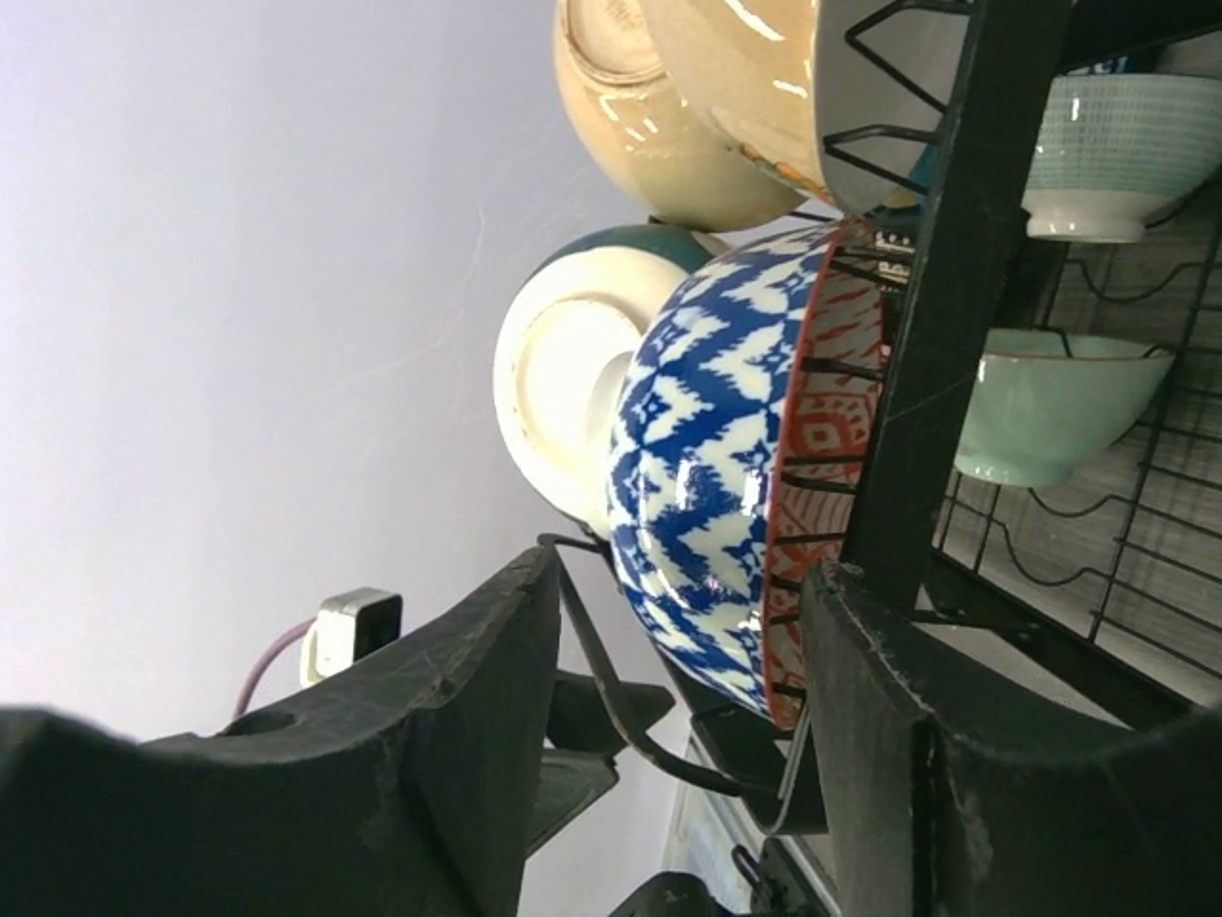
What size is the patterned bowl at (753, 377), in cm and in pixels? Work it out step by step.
True size ≈ 8.9 cm
Opposite edges: (680, 666), (791, 234)
Apparent size = √((791 - 680)² + (666 - 234)²) = 446 px
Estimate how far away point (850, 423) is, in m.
0.153
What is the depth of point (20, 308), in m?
0.613
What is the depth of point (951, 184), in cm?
14.4
